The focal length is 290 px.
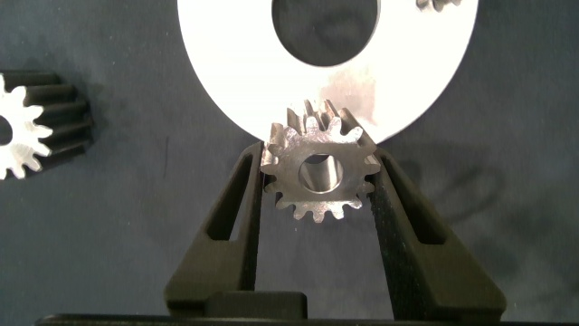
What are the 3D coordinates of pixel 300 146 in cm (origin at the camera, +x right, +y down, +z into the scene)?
(0.4, -0.5, 9.8)

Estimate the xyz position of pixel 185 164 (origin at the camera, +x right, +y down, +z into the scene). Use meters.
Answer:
(-0.059, 0.001, 0.167)

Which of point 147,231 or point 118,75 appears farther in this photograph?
point 147,231

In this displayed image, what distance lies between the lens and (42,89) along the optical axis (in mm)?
136

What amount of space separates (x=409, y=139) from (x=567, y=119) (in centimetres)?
8.4

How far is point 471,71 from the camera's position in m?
0.149

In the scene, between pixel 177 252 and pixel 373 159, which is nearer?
pixel 373 159

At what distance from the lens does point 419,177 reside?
0.167 meters

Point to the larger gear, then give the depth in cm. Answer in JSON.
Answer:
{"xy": [22, 127], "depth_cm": 13.2}

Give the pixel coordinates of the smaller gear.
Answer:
(318,174)

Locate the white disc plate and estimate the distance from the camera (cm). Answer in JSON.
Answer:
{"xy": [226, 73], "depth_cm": 14.5}

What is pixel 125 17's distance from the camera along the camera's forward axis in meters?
0.144

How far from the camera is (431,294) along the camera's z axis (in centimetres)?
6.5

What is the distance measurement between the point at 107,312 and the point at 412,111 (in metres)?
0.233

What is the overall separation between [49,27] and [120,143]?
66 mm

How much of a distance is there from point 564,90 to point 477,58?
5.0cm

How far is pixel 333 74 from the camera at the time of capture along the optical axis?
14.4 centimetres

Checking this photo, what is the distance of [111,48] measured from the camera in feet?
0.489

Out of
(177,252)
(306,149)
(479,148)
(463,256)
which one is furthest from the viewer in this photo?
(177,252)

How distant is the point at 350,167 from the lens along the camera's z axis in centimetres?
10.1
